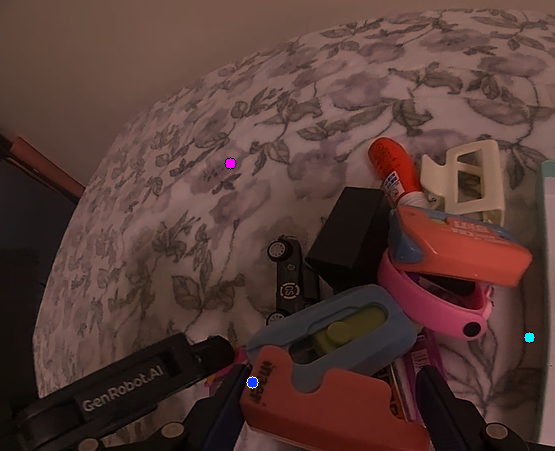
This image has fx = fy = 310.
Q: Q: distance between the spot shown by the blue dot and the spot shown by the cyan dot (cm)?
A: From the spot shown by the blue dot to the spot shown by the cyan dot it is 13.6 centimetres.
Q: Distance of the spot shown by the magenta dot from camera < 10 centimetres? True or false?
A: false
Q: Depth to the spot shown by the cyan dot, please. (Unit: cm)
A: The camera sees the spot shown by the cyan dot at a depth of 10.9 centimetres.
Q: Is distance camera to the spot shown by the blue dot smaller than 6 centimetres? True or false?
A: false
